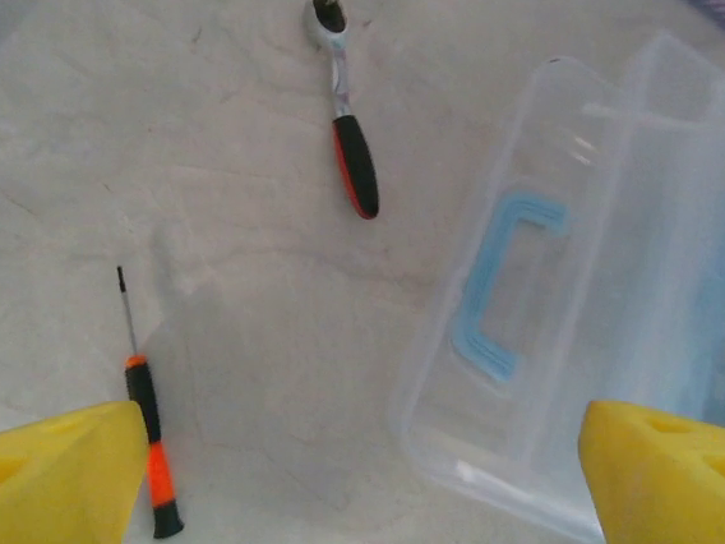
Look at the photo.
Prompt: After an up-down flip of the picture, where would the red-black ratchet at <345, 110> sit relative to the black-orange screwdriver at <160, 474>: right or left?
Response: right

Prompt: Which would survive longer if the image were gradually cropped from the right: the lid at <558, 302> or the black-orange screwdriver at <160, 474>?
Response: the black-orange screwdriver

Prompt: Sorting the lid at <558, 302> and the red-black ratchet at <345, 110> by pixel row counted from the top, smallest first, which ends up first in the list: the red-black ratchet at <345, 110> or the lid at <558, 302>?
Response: the red-black ratchet

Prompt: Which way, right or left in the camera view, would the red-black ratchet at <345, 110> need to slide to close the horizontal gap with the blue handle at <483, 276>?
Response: right

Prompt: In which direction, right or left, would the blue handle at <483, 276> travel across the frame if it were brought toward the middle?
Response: left

